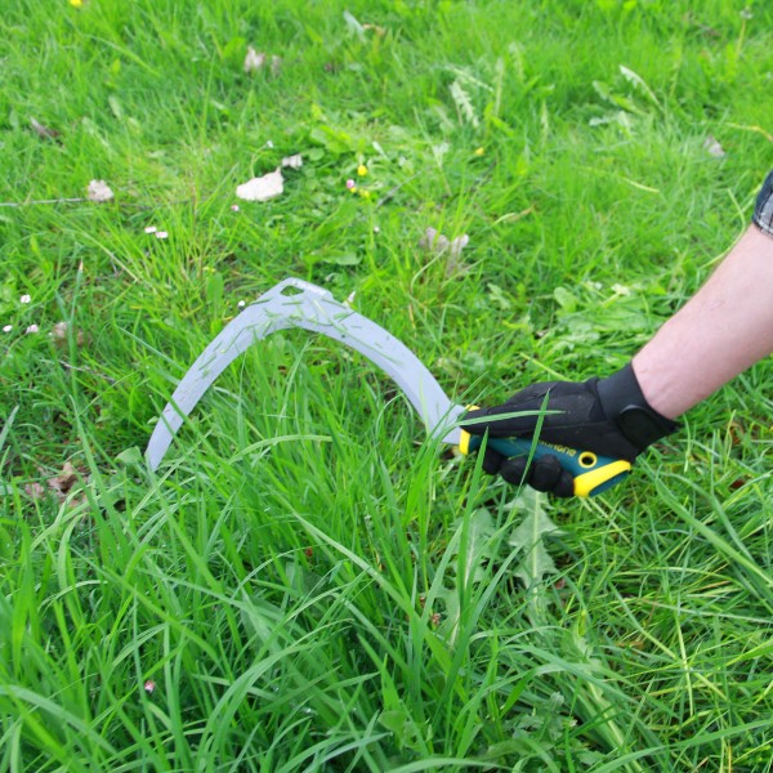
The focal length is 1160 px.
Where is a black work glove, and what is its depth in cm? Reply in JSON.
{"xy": [572, 427], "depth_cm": 103.2}
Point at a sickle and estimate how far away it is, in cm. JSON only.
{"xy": [316, 320], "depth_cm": 112.6}
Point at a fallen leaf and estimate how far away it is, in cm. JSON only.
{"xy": [443, 246], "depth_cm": 128.6}
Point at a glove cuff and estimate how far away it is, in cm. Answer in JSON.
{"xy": [633, 410], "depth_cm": 100.6}
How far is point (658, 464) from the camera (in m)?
1.118
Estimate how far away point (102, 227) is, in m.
1.314
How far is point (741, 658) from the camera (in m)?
0.970
